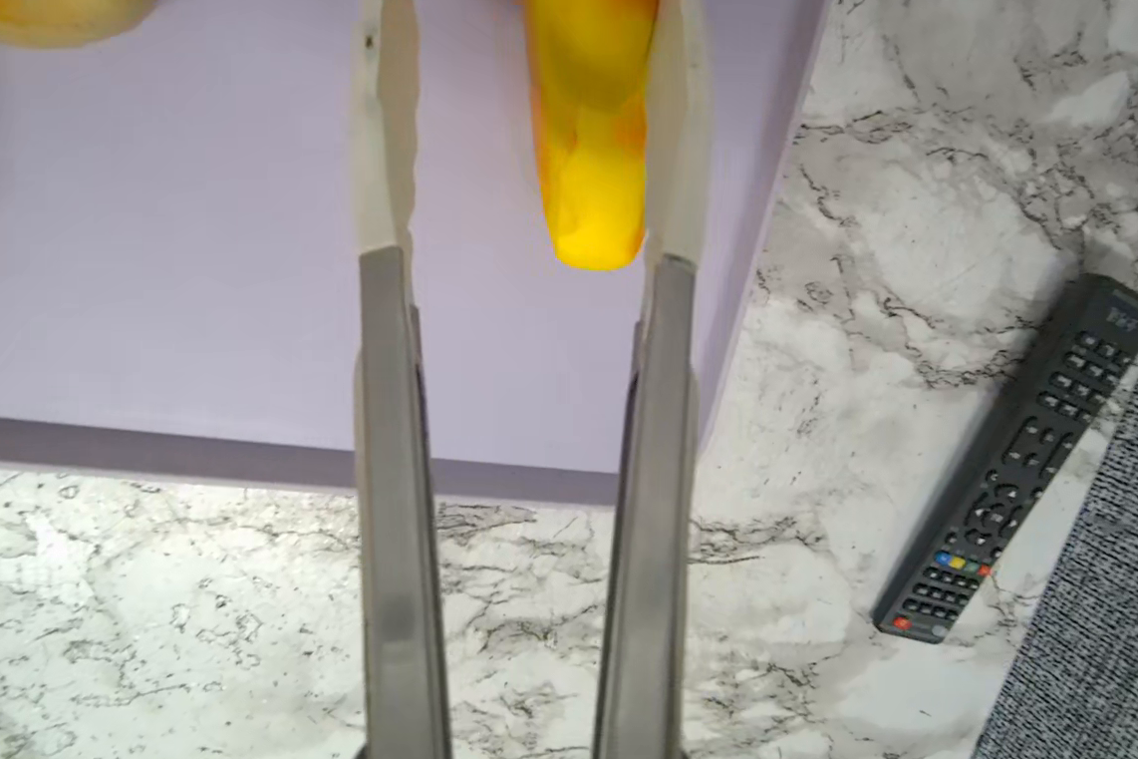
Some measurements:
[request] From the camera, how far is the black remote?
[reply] approx. 28.0 cm
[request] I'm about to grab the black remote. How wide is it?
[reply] approx. 4.1 cm
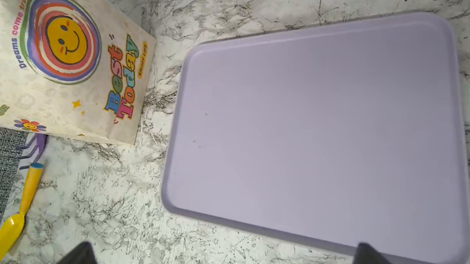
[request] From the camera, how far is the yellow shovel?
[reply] approx. 57.3 cm
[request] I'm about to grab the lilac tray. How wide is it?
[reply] approx. 27.5 cm
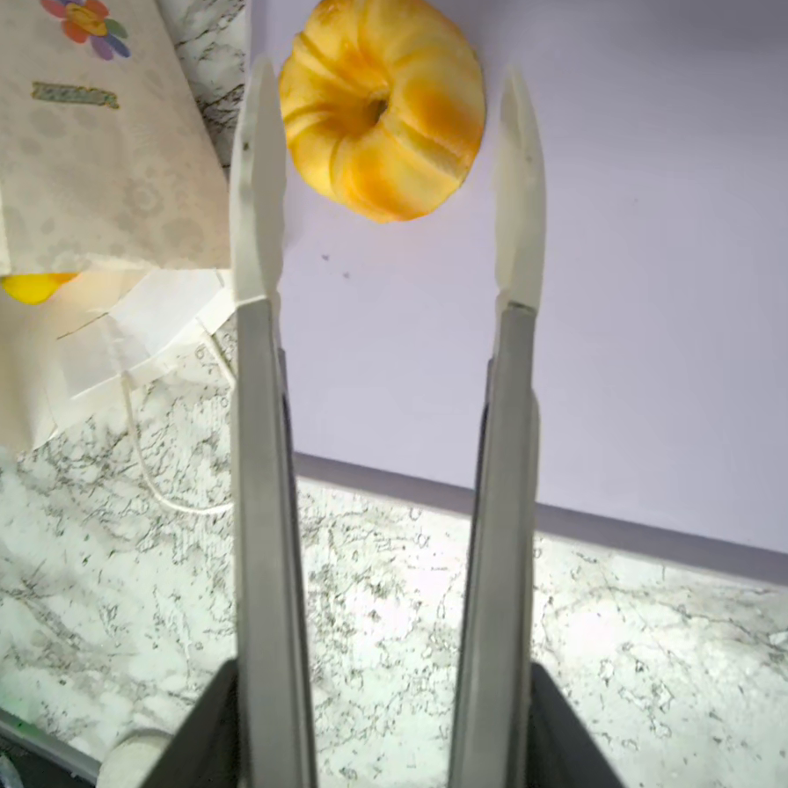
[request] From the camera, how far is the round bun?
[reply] approx. 24.4 cm
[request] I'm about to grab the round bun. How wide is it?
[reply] approx. 8.7 cm
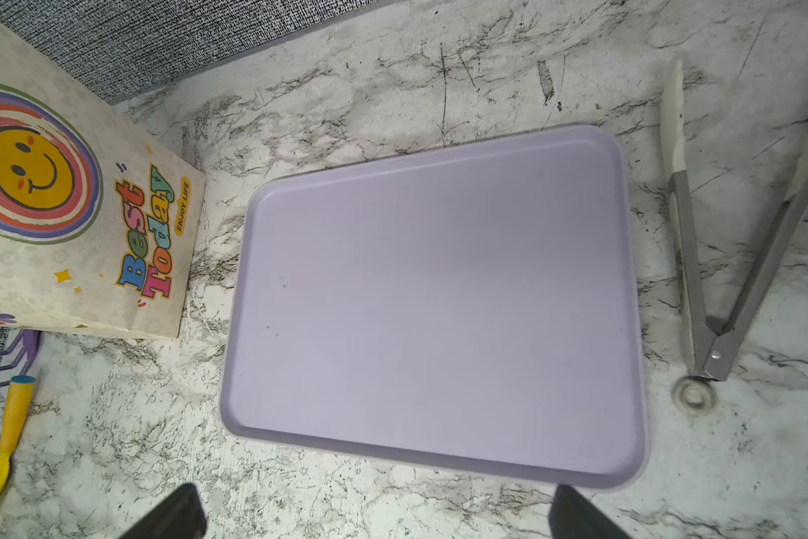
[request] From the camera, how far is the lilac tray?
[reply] approx. 31.7 cm
